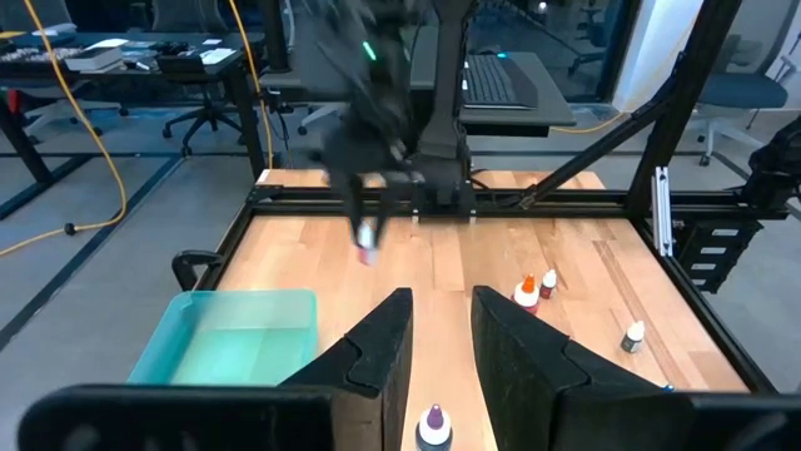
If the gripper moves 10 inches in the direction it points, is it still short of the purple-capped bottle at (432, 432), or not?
No.
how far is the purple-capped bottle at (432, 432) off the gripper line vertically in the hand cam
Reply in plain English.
Nudge it 9.1 inches down.
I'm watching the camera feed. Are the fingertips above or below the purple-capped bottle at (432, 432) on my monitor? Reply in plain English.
In the picture, the fingertips are above the purple-capped bottle at (432, 432).
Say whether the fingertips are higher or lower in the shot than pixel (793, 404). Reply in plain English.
The fingertips are higher in the shot.
